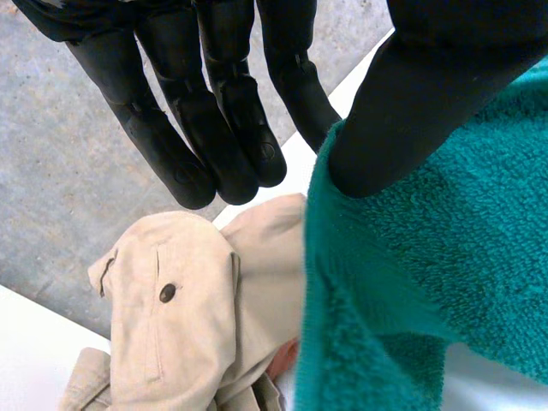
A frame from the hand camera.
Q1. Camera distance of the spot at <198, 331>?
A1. approximately 9.0in

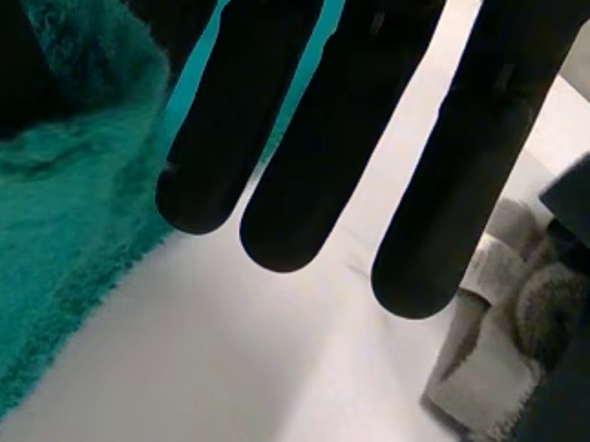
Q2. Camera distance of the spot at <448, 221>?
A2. approximately 4.8in

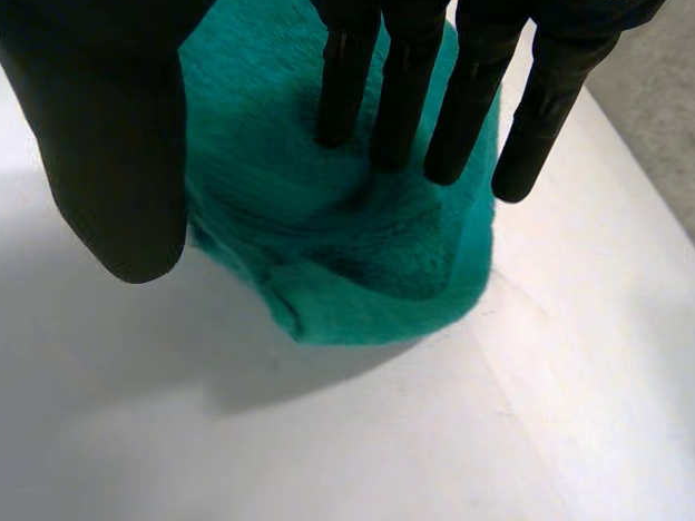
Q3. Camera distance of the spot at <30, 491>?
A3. approximately 4.3in

